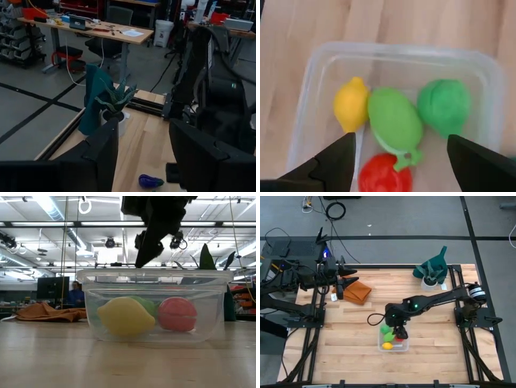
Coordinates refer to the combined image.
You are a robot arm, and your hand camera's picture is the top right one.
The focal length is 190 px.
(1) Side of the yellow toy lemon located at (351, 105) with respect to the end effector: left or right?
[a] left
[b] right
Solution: a
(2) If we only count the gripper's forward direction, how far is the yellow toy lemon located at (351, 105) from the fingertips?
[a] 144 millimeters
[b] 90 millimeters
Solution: b
